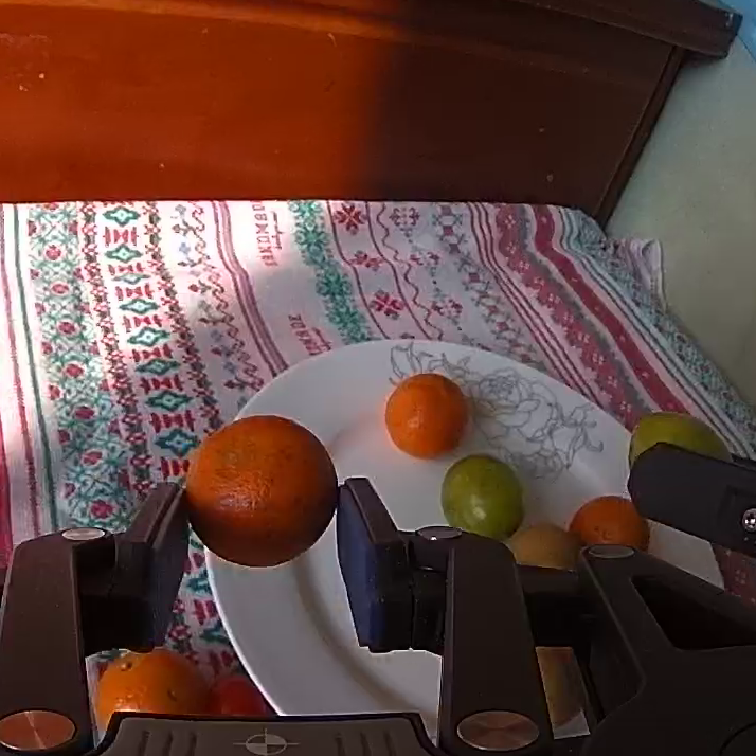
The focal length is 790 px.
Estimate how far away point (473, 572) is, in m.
0.094
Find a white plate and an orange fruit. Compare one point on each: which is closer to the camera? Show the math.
White plate: pixel (287, 617), depth ≈ 22.8 cm
Orange fruit: pixel (257, 484), depth ≈ 14.0 cm
Compare the depths: 14.0 < 22.8
Closer: orange fruit
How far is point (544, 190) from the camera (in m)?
0.454
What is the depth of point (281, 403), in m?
0.293
